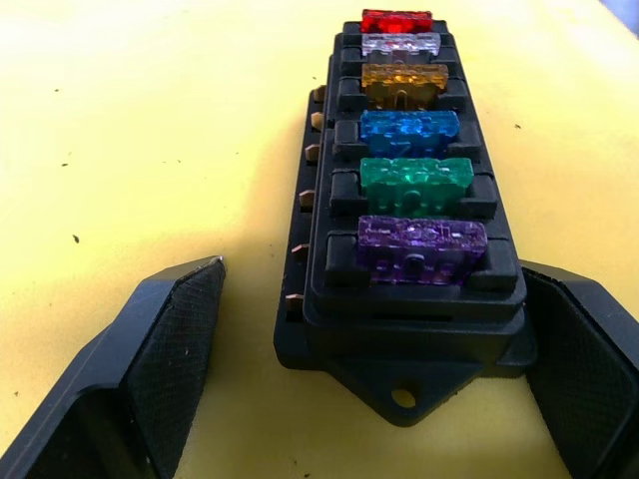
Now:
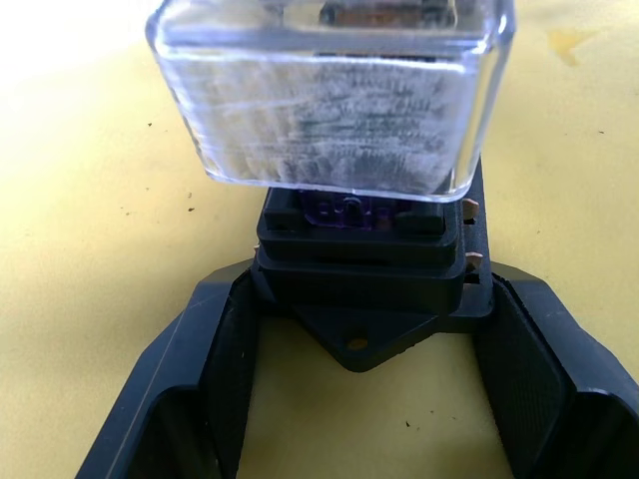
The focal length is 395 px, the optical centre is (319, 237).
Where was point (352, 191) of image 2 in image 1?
moved
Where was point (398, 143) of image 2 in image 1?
moved
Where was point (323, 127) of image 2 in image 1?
moved
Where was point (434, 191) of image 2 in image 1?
moved
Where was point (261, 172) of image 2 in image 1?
moved
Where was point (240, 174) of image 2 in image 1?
moved
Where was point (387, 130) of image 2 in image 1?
moved
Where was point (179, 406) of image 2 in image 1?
on the gripper
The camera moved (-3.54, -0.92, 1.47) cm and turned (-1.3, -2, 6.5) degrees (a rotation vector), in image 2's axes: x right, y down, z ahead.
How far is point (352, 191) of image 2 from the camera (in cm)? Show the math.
Same point in image 1: it moved, so can't triangulate
Estimated depth ≈ 6.7 cm
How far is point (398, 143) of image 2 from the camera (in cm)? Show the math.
Same point in image 1: it moved, so can't triangulate
Estimated depth ≈ 5.9 cm
